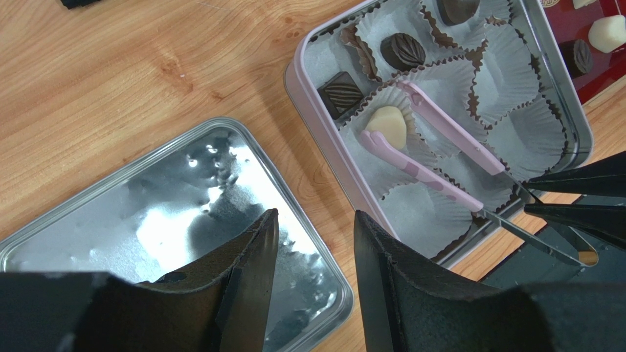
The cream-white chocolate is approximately 2.9 centimetres in width.
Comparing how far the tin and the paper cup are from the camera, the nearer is the tin.
